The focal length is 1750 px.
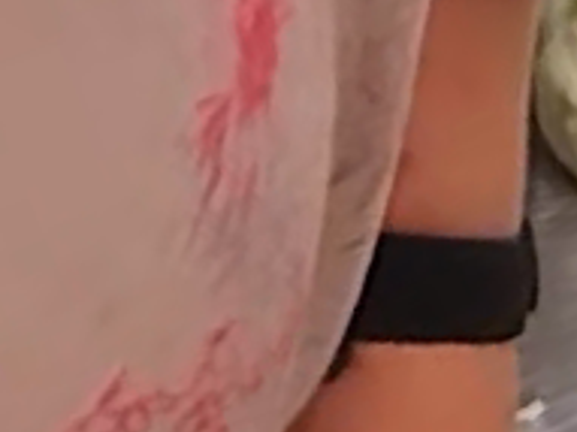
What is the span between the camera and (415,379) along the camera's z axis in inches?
13.02

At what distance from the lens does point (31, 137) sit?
17.6cm

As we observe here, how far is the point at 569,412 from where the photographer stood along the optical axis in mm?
430

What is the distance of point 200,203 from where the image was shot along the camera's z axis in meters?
0.20

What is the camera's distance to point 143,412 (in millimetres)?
204

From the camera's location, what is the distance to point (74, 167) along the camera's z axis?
0.18 metres

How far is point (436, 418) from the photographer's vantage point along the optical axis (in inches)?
13.13

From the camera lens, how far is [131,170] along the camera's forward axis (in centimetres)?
18.8

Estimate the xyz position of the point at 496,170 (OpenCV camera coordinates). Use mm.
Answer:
(41, -9, 340)

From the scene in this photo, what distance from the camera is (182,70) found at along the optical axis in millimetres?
190
